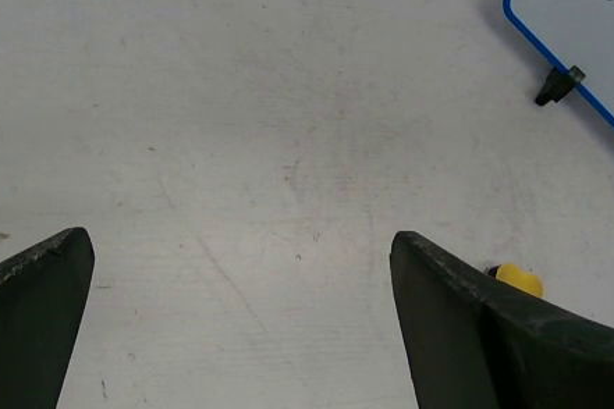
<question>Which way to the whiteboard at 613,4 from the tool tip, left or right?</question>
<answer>Right.</answer>
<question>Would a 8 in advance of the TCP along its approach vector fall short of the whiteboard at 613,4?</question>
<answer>Yes.</answer>
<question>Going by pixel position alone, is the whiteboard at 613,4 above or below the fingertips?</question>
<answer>Above.</answer>
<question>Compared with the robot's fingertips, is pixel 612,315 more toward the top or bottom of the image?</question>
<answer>Bottom.</answer>
